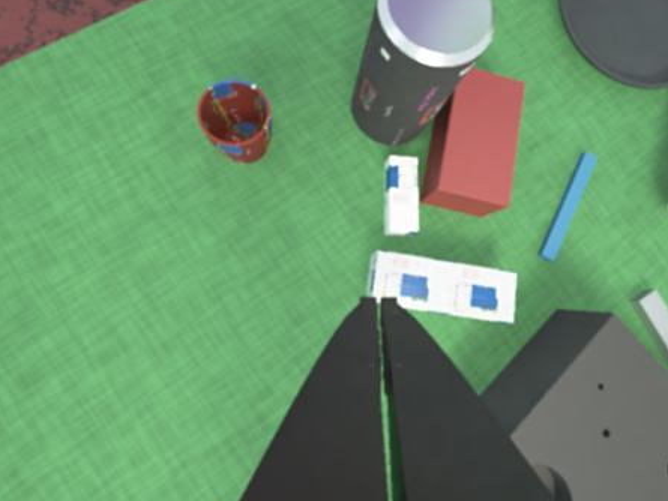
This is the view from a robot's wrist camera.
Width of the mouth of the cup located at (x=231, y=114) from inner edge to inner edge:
4.2 centimeters
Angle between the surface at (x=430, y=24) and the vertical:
90°
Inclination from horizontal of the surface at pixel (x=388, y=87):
90°
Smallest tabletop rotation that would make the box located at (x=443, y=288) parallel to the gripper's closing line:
8°
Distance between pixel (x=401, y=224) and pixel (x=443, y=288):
5.6 centimeters
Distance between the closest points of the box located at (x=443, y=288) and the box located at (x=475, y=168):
4.4 centimeters
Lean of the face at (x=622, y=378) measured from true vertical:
90°
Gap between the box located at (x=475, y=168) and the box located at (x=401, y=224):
0.7 centimeters
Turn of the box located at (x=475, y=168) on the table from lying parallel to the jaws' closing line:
79°
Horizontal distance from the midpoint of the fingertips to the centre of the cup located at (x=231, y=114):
13.7 centimeters
